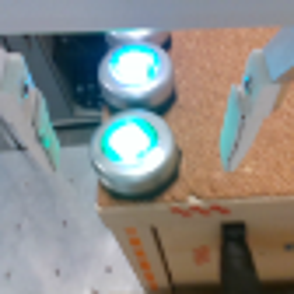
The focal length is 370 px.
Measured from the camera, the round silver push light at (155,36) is 361 mm away.
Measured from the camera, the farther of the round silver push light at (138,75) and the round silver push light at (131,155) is the round silver push light at (138,75).
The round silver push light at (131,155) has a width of 63 mm.
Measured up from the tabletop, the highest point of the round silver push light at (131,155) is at 472 mm.
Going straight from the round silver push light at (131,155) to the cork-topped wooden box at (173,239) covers 124 mm.
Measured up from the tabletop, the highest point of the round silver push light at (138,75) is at 478 mm.
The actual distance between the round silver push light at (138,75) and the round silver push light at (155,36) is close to 68 mm.
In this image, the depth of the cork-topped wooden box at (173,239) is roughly 355 mm.
